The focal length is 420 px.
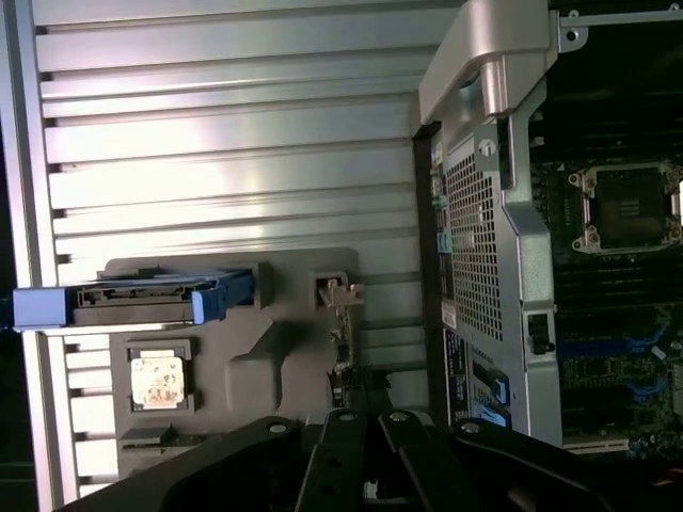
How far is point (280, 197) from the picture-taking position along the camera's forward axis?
14.64 inches

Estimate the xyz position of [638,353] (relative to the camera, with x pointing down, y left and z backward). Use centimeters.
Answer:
(8.0, -25.7, -35.8)

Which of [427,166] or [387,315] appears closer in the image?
[427,166]

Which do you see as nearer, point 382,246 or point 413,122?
point 413,122

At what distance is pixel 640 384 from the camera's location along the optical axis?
359mm

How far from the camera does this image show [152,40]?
1.200ft

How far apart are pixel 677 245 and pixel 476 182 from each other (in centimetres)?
23.3

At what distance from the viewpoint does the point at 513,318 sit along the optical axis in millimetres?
215

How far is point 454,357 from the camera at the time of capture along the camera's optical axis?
1.174 feet

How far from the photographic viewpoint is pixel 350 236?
14.62 inches

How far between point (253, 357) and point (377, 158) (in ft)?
0.704

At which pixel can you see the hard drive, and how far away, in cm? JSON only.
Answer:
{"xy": [148, 299], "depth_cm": 21.6}

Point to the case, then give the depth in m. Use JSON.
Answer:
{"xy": [491, 235], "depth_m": 0.235}

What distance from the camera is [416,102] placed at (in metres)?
0.341

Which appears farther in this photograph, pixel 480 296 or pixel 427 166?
pixel 427 166

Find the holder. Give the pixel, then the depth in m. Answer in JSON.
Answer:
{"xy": [276, 363], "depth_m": 0.233}

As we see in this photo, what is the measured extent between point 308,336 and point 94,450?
221 millimetres

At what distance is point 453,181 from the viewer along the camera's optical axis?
0.980 ft

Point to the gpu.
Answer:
(338,321)

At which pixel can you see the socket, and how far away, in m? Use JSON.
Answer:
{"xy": [624, 208], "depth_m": 0.353}

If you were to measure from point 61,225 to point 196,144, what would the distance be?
142mm

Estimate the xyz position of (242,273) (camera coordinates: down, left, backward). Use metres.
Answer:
(0.009, 0.072, -0.311)

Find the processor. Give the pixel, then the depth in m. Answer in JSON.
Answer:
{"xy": [158, 380], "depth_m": 0.350}
